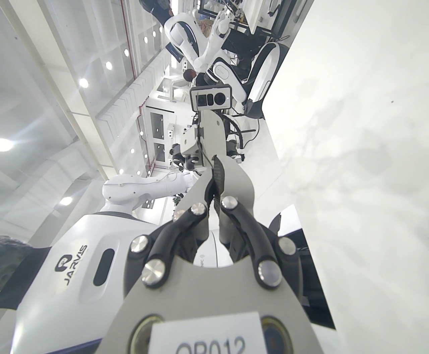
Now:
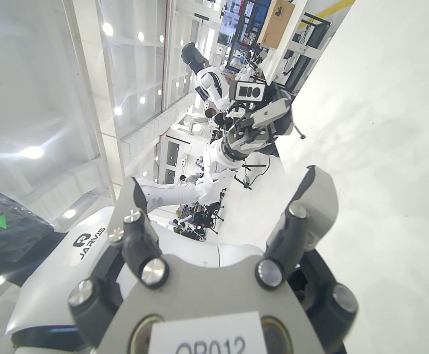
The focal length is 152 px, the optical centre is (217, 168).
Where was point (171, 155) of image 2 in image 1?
[156, 127]
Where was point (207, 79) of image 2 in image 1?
[178, 32]
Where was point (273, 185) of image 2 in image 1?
[264, 149]
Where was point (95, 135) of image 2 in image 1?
[65, 116]
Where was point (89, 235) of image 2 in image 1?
[70, 256]
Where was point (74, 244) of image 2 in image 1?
[56, 268]
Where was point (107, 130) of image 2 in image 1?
[77, 108]
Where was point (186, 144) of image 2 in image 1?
[170, 113]
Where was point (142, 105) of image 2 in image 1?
[109, 71]
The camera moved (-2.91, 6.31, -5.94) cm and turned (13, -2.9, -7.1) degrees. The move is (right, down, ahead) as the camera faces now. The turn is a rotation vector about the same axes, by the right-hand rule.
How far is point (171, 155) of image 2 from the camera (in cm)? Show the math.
Match in image 1: (156, 127)
Lens distortion: small
With the camera's turn undone = (156, 127) rotated by (-13, 2.9, 7.1) degrees = (170, 156)
Disparity in x = 170 − 171 = -1 px, too small to triangulate
Depth ≈ 588.6 cm
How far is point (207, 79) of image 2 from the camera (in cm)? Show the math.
Match in image 1: (178, 32)
Lens distortion: small
With the camera's turn undone = (178, 32) rotated by (-13, 2.9, 7.1) degrees = (204, 83)
Disparity in y = 83 − 79 = 4 px, too small to triangulate
Depth ≈ 144.5 cm
